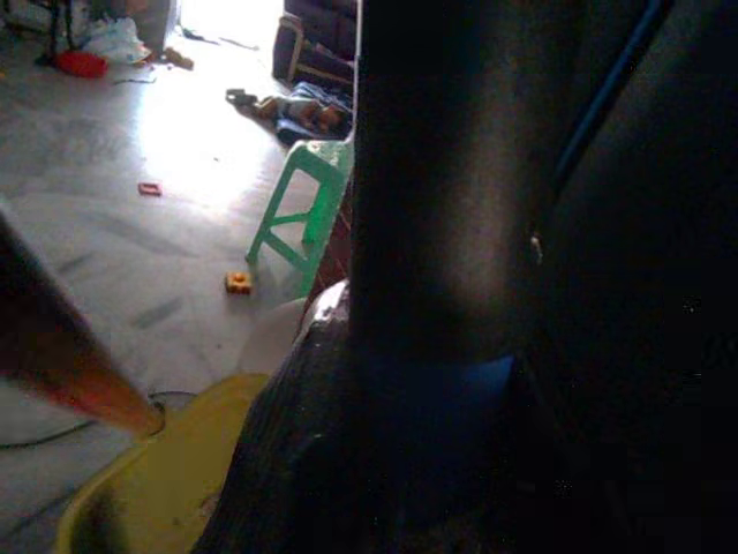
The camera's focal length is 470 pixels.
What's the range from the camera to the spot at column 437, row 484?
=> 64 mm from the camera.
So is the spot at column 397, row 374 further from the camera than 26 mm, would you say? Answer yes or no.
=> yes
Range to the spot at column 479, row 421?
=> Around 63 mm.
I'd like the distance from the camera to the spot at column 528, row 480.
=> I'd say 65 mm.
Measured from the camera, is the spot at column 647, row 84 farther than the spot at column 480, row 470? Answer yes or no.
=> yes
What's the depth to the spot at column 475, row 502?
=> It's about 65 mm away.
